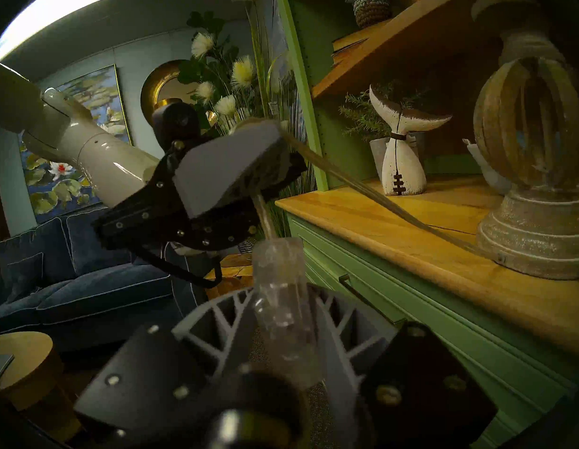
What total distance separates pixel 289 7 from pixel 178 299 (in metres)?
1.452

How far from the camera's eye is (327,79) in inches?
22.82

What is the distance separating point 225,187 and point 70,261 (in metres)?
2.334

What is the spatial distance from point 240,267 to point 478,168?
4.262 ft

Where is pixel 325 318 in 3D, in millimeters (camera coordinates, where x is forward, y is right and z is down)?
(92, 15, 38)

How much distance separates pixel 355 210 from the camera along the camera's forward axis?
43.9 cm

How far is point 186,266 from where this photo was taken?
1274 millimetres

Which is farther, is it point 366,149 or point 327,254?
point 366,149

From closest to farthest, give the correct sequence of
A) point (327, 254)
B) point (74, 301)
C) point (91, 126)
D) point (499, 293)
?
point (499, 293)
point (91, 126)
point (327, 254)
point (74, 301)

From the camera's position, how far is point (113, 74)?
1706mm

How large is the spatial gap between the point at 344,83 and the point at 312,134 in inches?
7.19

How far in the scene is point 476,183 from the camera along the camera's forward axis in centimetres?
42.9

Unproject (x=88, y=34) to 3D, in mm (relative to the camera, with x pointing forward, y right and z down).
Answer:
(1375, -1724, -1639)

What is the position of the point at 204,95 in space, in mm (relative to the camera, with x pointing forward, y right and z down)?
(1384, -542, -827)

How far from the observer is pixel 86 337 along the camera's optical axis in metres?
1.210

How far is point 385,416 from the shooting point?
0.048m

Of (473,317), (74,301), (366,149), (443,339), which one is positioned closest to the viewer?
(473,317)

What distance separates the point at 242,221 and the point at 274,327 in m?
0.084

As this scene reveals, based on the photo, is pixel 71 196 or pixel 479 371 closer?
pixel 479 371

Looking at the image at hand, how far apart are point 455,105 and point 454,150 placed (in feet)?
0.370

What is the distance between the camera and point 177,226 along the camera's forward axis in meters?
0.149

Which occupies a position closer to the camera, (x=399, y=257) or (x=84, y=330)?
(x=399, y=257)

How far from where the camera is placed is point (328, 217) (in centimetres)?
43.3
